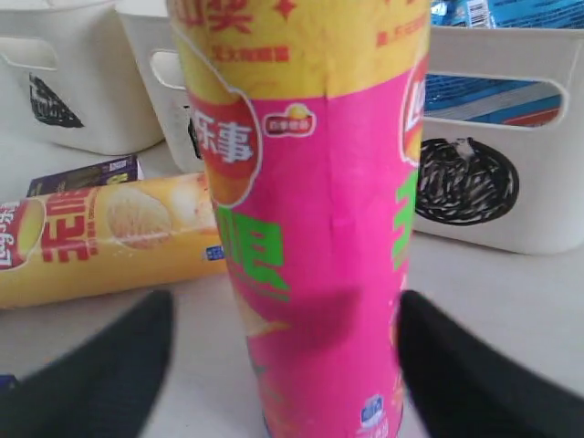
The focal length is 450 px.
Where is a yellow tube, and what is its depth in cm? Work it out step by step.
Pixel: (101, 241)
Edges: (96, 187), (113, 292)
Span in the image = √((113 - 96)² + (292 - 187)²) = 106 px
Physical span ≈ 6.6 cm
Distance = focal length × physical span / span in the image = 450 × 6.6 / 106 = 28.0 cm
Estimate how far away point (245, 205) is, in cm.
12.1
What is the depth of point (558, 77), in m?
0.208
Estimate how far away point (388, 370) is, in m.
0.161
